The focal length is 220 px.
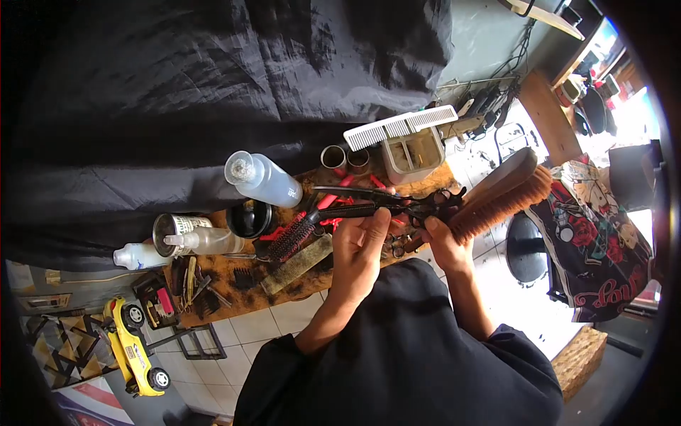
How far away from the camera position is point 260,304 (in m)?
0.426

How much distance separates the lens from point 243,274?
1.411 feet

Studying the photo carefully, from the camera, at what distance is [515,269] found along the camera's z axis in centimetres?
109.6

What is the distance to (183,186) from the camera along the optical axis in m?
0.268

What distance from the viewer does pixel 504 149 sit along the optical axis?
118.1 cm

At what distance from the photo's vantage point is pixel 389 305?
1.050 feet

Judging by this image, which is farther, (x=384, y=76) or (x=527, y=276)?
(x=527, y=276)

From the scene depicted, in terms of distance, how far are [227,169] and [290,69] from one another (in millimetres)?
144

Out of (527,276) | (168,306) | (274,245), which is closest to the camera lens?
(274,245)

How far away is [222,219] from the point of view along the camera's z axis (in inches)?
18.21

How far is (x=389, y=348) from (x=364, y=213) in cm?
16.6

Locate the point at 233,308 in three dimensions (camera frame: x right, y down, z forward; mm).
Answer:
(-239, 209, 434)

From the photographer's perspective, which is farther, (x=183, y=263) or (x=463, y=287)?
(x=183, y=263)

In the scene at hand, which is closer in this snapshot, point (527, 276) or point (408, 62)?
point (408, 62)

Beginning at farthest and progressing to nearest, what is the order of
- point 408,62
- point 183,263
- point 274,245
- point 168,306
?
point 168,306, point 183,263, point 274,245, point 408,62

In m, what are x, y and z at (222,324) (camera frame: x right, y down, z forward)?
(-0.887, 0.821, 1.379)

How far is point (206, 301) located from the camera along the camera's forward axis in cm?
43.7

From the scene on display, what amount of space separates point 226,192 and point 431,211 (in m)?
0.312

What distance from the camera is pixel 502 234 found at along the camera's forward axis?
115.5 cm

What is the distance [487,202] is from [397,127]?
20.2 cm

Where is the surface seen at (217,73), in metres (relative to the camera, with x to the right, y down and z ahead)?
(-0.107, -0.130, 0.141)

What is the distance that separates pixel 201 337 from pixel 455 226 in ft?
6.552

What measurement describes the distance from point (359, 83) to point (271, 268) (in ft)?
1.213
